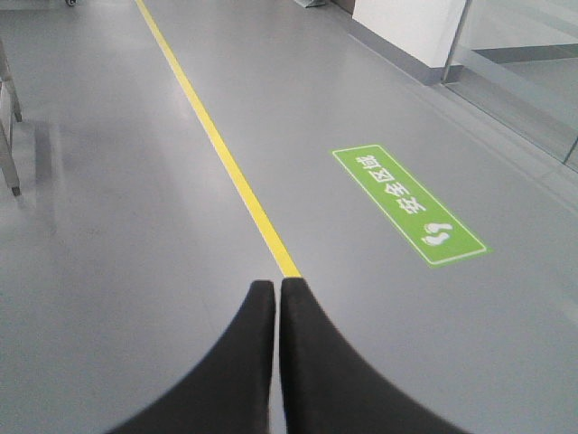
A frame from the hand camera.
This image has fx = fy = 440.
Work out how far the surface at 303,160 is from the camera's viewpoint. About 198.3 cm.
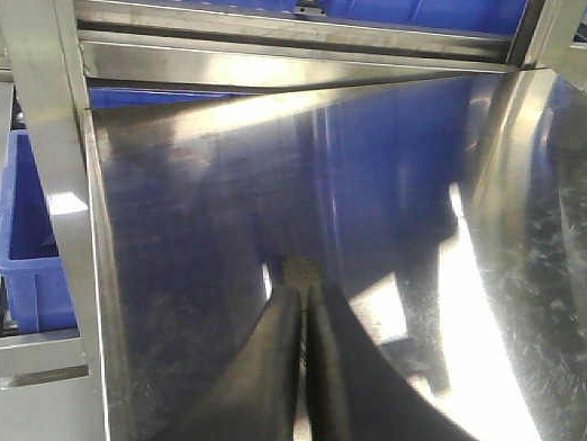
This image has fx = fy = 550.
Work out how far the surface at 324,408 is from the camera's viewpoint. About 8.3 cm.
